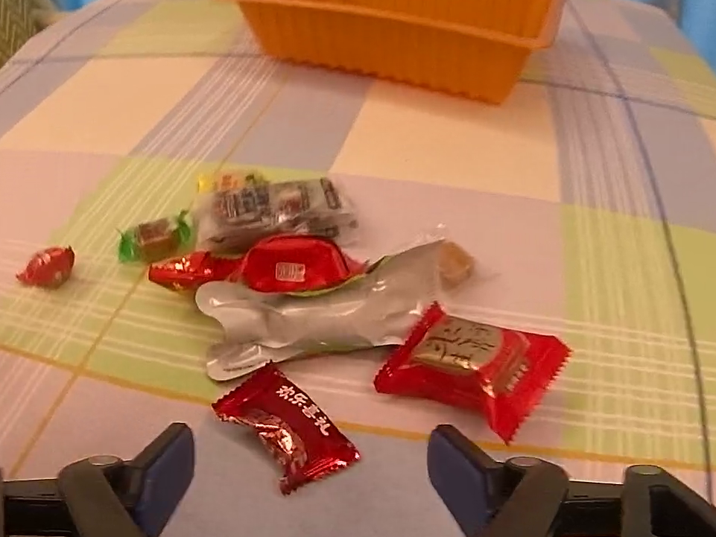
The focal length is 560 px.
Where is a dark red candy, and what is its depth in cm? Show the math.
Pixel: (289, 430)
Opposite edges: (242, 380), (325, 476)
Apparent span = √((325 - 242)² + (476 - 380)²) = 127 px
Physical span ≈ 5.1 cm
Depth = focal length × physical span / apparent span = 560 × 5.1 / 127 = 22.5 cm
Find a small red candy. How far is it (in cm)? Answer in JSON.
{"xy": [47, 267], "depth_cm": 27.4}
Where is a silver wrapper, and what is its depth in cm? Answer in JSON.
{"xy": [311, 319], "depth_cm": 23.6}
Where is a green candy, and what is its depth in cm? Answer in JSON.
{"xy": [156, 237], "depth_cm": 28.8}
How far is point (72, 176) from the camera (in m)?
0.36
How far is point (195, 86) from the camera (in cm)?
44.3
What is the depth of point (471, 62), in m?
0.36
